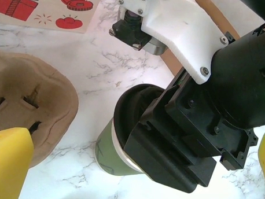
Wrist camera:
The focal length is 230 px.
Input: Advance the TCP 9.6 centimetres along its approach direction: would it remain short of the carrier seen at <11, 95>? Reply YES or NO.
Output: YES.
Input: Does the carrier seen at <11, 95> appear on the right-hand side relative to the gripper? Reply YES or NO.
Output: NO.
